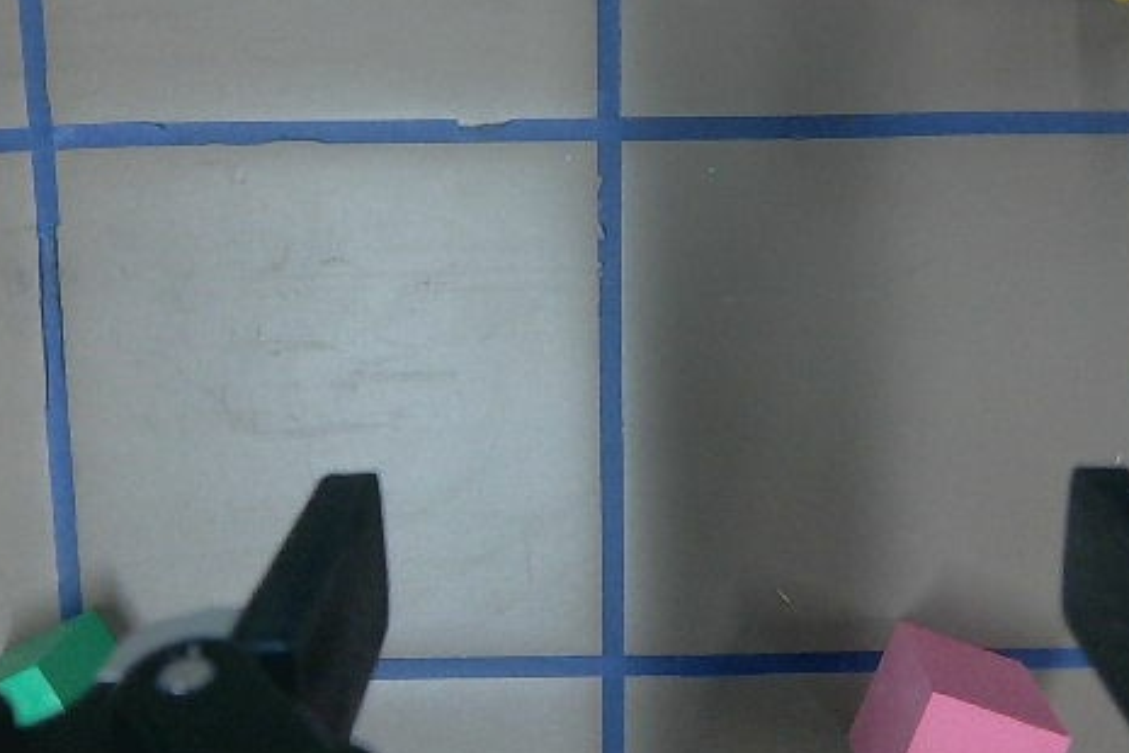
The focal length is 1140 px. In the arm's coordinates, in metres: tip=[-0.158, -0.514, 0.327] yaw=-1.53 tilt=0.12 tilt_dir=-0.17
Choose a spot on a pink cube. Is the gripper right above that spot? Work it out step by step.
Pink cube: pixel (957, 727)
Where the gripper would land: (667, 246)
Offset right in the picture ~ 0.109 m
Offset up in the picture ~ -0.185 m
Picture right, in the arm's axes = (cos(yaw), sin(yaw)) = (cos(-1.53), sin(-1.53)) = (0.041, -0.999)
Picture up, in the arm's axes = (-sin(yaw), cos(yaw)) = (0.999, 0.041)
Move = offset right * picture right + offset up * picture up = 0.109 * (0.041, -0.999) + (-0.185) * (0.999, 0.041) = (-0.180, -0.116) m
Target = tip + move = (-0.158, -0.514) + (-0.180, -0.116) = (-0.338, -0.630) m
Length of the move = sqrt((-0.180)**2 + (-0.116)**2) = 0.214 m
Lined up (within 0.02 m)? 0.214 >= 0.02, so no
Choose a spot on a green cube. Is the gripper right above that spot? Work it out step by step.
Green cube: pixel (42, 674)
Where the gripper would land: (667, 246)
Offset right in the picture ~ -0.251 m
Offset up in the picture ~ -0.161 m
Picture right, in the arm's axes = (cos(yaw), sin(yaw)) = (cos(-1.53), sin(-1.53)) = (0.041, -0.999)
Picture up, in the arm's axes = (-sin(yaw), cos(yaw)) = (0.999, 0.041)
Move = offset right * picture right + offset up * picture up = -0.251 * (0.041, -0.999) + (-0.161) * (0.999, 0.041) = (-0.171, 0.244) m
Target = tip + move = (-0.158, -0.514) + (-0.171, 0.244) = (-0.329, -0.270) m
Length of the move = sqrt((-0.171)**2 + 0.244**2) = 0.298 m
Lined up (within 0.02 m)? 0.298 >= 0.02, so no
